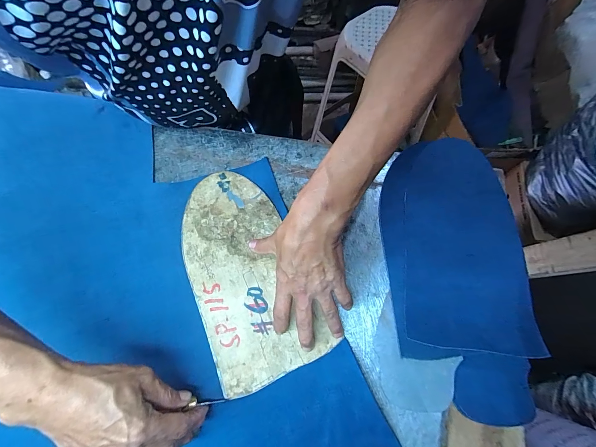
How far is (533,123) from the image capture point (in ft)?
4.109

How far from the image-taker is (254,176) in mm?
421

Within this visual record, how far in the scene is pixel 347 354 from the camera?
349 millimetres

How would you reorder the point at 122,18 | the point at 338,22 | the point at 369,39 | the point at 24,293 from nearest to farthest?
the point at 122,18
the point at 24,293
the point at 369,39
the point at 338,22

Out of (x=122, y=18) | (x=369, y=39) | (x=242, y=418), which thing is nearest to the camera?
(x=122, y=18)

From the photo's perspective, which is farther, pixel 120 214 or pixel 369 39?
pixel 369 39

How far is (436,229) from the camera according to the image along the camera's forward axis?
0.395 meters

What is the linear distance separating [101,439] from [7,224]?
1.121 feet

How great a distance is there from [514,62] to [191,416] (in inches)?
64.83

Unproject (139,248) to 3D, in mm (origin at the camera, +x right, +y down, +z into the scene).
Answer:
(-218, 34, 393)

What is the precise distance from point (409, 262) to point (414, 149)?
16.3cm

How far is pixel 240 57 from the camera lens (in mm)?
297

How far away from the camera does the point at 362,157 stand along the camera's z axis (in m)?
0.263

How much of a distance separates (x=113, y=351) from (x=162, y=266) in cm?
11.4

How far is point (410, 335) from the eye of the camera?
1.143 ft

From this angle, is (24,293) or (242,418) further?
(24,293)

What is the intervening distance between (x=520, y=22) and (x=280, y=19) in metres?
1.432

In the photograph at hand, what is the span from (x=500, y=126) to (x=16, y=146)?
161.5 centimetres

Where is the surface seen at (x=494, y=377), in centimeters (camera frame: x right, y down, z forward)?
(22.6, 17.7, 32.6)

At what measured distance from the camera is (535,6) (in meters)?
1.140

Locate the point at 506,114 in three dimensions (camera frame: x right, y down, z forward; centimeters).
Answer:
(92.0, -48.1, 125.3)

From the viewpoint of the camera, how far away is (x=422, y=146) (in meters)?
0.412

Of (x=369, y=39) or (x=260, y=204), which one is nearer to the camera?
(x=260, y=204)
